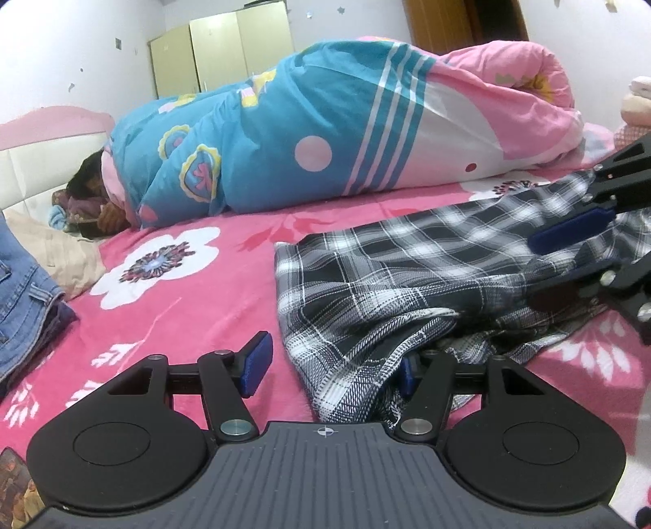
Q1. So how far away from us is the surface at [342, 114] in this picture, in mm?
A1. Roughly 416 millimeters from the viewpoint.

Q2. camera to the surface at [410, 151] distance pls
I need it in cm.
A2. Estimated at 43.4 centimeters.

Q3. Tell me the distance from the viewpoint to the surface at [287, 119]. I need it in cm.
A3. It's 44.0 centimeters away.

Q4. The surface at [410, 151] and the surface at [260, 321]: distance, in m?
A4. Roughly 0.354 meters in a straight line.

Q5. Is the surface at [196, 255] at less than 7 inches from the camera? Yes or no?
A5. no

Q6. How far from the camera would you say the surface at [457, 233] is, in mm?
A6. 283 millimeters or so.

